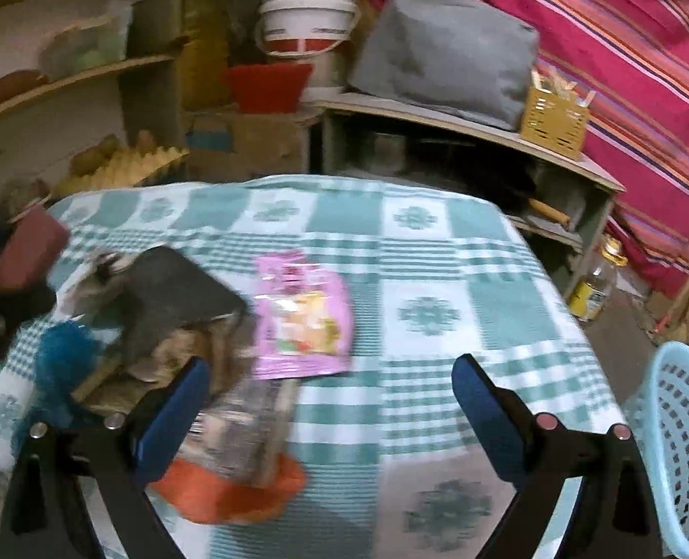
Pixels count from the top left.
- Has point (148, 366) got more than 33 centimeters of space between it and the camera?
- no
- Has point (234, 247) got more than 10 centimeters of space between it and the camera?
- yes
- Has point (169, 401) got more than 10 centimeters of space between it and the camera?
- no
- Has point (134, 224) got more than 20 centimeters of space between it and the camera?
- yes
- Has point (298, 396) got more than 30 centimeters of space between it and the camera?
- no
